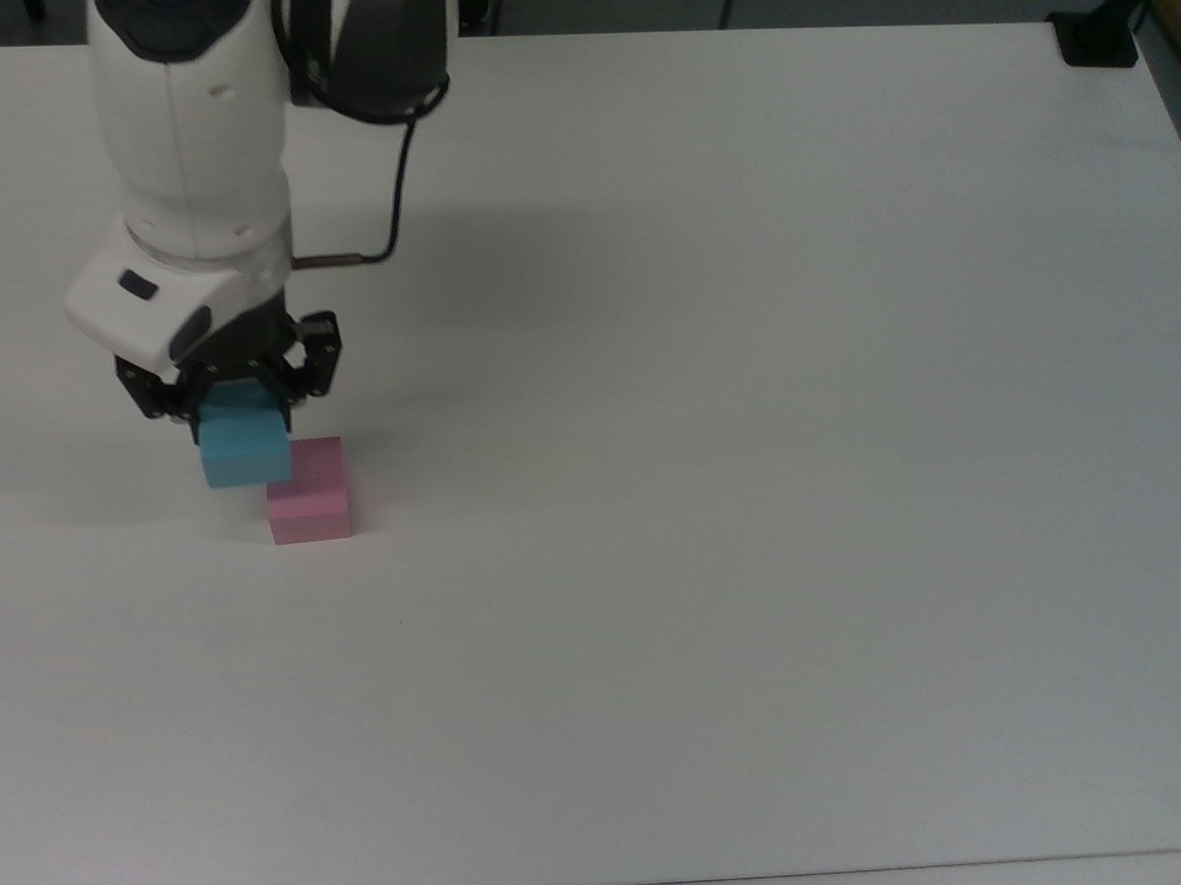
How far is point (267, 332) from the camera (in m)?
0.634
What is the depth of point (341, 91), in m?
0.564
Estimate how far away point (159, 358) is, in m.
0.553
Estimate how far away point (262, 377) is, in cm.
69.4
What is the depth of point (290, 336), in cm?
67.6
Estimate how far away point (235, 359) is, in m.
0.637
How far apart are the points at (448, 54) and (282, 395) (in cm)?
25.5
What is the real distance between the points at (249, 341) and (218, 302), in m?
0.061
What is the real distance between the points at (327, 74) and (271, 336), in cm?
15.7
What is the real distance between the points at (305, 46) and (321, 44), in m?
0.008
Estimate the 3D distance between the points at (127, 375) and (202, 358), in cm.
6.2
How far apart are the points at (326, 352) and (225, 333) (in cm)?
9.1
